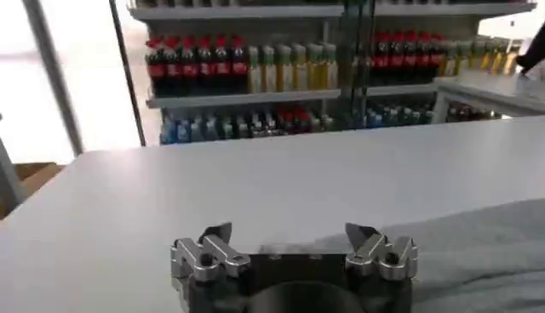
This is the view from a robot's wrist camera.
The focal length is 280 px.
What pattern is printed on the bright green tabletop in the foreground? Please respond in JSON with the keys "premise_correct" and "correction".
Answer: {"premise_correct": false, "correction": "The tabletop in the foreground is plain white, not bright green, and no printed pattern is visible on it."}
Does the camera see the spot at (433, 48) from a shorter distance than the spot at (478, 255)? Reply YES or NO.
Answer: NO
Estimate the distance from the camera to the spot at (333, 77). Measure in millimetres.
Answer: 1337 millimeters
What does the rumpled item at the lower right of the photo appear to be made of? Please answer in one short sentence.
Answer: It appears to be made of soft woven or knitted fabric.
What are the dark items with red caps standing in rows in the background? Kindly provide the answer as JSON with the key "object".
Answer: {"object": "bottles of a dark beverage"}
